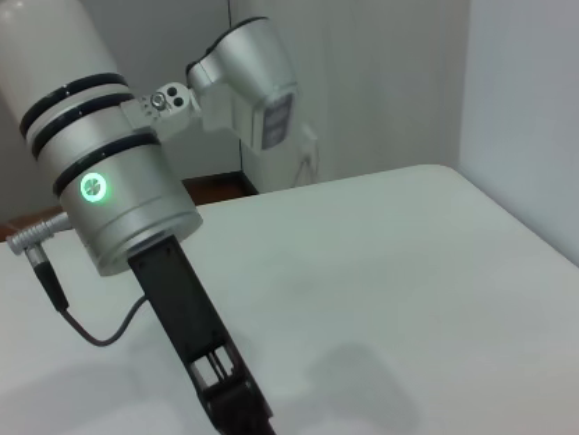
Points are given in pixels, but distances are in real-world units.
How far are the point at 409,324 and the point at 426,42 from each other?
19.84 inches

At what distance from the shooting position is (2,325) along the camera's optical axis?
638 millimetres

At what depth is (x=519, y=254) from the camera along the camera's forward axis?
72.0 cm

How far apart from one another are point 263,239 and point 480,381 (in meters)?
0.25

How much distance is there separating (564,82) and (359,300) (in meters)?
0.23

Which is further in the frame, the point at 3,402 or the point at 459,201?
the point at 459,201

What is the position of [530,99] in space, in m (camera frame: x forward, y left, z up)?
(0.726, -0.204, 0.099)

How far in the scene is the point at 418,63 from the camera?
1069 mm

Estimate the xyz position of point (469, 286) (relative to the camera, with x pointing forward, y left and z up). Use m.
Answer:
(0.678, -0.143, -0.055)

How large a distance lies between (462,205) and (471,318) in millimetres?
181

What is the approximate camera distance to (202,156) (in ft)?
6.49

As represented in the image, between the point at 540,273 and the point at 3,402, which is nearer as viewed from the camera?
the point at 3,402

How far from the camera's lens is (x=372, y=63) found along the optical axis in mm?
1200

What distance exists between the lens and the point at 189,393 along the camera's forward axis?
0.57m

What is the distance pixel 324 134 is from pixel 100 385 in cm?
94.3

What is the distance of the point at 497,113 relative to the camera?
781mm

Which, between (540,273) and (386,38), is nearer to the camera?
(540,273)

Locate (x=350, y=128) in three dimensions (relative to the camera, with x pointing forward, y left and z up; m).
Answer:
(1.338, -0.095, 0.140)

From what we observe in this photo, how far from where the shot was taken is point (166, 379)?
58.1cm

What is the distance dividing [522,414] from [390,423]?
86 mm

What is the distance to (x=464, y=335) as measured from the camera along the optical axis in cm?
62.3

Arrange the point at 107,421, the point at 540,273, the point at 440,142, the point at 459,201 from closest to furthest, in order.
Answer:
1. the point at 107,421
2. the point at 540,273
3. the point at 459,201
4. the point at 440,142

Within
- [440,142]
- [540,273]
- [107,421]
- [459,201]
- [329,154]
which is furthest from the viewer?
[329,154]
